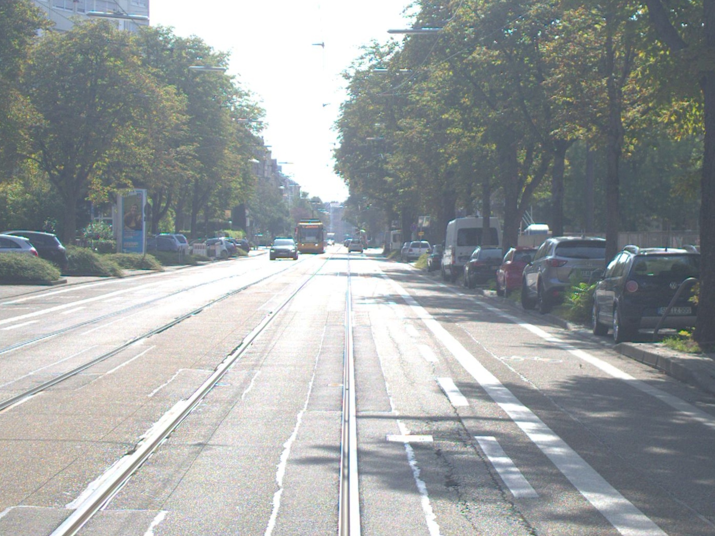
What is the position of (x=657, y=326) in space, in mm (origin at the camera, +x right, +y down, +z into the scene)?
(4640, 903, 27643)

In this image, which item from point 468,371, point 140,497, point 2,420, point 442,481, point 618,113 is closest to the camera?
point 140,497

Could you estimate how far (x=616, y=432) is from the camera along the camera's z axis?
15.0 m

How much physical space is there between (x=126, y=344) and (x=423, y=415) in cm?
1029

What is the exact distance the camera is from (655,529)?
971 cm

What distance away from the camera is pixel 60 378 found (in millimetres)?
19021

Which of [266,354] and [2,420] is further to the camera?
[266,354]

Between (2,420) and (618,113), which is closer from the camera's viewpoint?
(2,420)

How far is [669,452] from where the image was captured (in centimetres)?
1367

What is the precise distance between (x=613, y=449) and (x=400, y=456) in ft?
6.18

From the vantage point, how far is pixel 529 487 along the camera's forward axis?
11166mm

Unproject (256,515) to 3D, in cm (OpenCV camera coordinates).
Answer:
(-57, 138, 1003)

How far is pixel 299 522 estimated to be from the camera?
9.62 meters

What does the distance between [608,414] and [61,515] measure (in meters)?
7.81

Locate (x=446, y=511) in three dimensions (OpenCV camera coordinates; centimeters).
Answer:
(50, 137, 1009)

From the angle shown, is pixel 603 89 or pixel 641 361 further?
pixel 603 89

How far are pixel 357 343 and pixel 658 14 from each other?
6.79m

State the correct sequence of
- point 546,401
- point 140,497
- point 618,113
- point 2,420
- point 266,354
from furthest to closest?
point 618,113 > point 266,354 > point 546,401 > point 2,420 > point 140,497

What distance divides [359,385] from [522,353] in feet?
20.6

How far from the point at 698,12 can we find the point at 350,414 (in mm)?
12330

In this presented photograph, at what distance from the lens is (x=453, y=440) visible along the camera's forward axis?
1363cm

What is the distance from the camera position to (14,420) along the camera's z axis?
48.7ft

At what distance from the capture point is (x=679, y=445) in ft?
46.5
